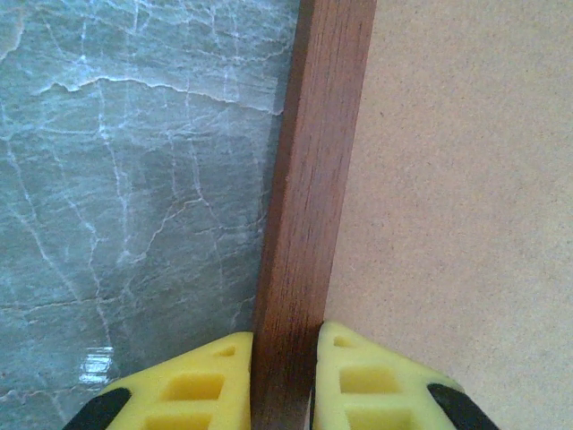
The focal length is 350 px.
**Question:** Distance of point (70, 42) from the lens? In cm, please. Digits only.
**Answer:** 8.1

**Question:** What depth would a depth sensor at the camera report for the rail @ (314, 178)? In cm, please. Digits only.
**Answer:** 8.1

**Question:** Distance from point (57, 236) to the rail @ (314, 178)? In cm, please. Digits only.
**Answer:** 6.4

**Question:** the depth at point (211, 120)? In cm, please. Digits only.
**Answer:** 9.0

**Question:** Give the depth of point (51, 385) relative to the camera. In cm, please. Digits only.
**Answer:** 8.9

